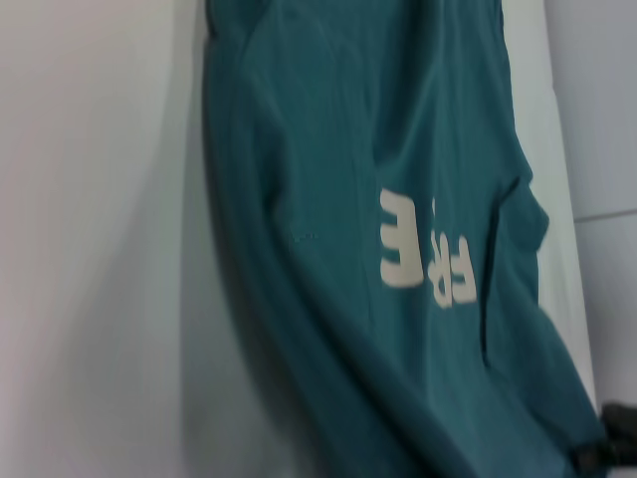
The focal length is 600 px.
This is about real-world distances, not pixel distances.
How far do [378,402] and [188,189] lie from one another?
118 mm

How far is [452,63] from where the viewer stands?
1.470 ft

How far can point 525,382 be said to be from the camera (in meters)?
0.466

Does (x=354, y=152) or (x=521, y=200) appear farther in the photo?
(x=521, y=200)

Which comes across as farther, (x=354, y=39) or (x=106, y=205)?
(x=354, y=39)

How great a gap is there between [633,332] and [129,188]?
0.834m

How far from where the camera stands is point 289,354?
23.0 cm

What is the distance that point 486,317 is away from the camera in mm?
426

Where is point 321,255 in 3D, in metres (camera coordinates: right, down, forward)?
(0.004, 0.005, 0.254)

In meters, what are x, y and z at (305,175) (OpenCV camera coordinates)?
(-0.003, -0.028, 0.250)

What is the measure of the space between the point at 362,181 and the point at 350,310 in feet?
0.213

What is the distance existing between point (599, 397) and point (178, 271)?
81.2 centimetres

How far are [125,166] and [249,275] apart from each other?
0.057m

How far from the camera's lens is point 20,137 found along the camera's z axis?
0.515ft

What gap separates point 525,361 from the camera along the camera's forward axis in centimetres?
46.7

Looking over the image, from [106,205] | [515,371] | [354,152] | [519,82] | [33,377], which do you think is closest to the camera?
[33,377]

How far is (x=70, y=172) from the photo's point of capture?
0.552 ft

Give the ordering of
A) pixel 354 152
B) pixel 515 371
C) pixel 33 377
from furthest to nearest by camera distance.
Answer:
pixel 515 371 → pixel 354 152 → pixel 33 377

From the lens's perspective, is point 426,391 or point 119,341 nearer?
point 119,341

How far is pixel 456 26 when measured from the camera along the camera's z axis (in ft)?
1.530

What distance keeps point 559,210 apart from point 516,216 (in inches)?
13.10

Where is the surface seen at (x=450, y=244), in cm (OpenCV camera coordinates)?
(8.9, 0.1, 39.1)

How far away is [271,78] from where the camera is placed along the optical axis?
8.78 inches
